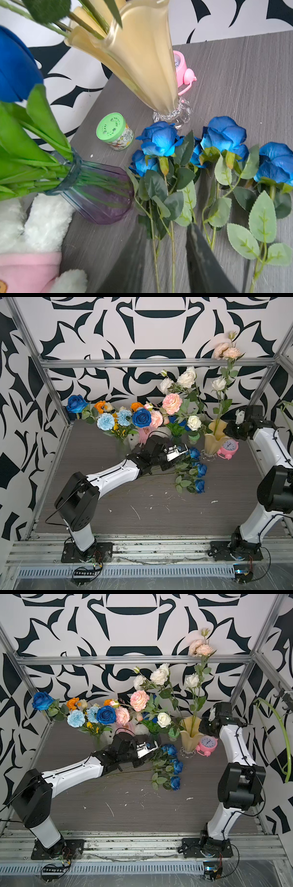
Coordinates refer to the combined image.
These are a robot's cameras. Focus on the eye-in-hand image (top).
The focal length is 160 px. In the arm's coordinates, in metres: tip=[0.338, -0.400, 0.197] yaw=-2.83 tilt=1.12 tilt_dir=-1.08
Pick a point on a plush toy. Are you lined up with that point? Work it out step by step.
Plush toy: pixel (0, 228)
Spot straight below the gripper: (207, 251)
Gap right in the picture ≈ -0.310 m
Gap up in the picture ≈ 0.032 m
Picture right, in the arm's axes = (cos(yaw), sin(yaw)) = (cos(-2.83), sin(-2.83)) = (-0.952, -0.307)
Picture up, in the arm's axes = (-sin(yaw), cos(yaw)) = (0.307, -0.952)
Move = gap right × picture right + gap up × picture up = -0.310 × (-0.952, -0.307) + 0.032 × (0.307, -0.952) = (0.305, 0.065) m
New position = tip + move = (0.338, -0.400) + (0.305, 0.065) = (0.643, -0.335) m
Distance to move = √(0.305² + 0.065²) = 0.312 m
Lined up (within 0.02 m)? 0.312 ≥ 0.02, so no
